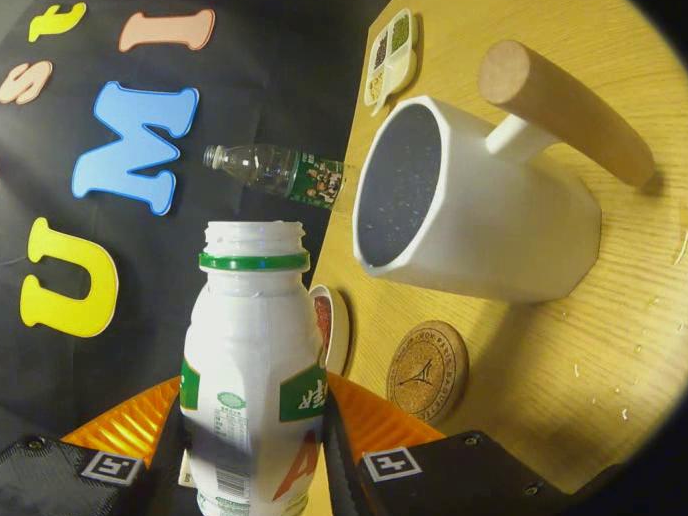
[INFO] larger camera distance the spot at (347, 45) or the spot at (297, 293): The spot at (347, 45).
[INFO] which farther the spot at (129, 464) vs the spot at (508, 349): The spot at (508, 349).
[INFO] distance from camera to the spot at (5, 196): 20.3 in.
[INFO] the spot at (100, 38) depth: 21.1 in.
[INFO] the spot at (9, 235) range from camera: 20.9 in.
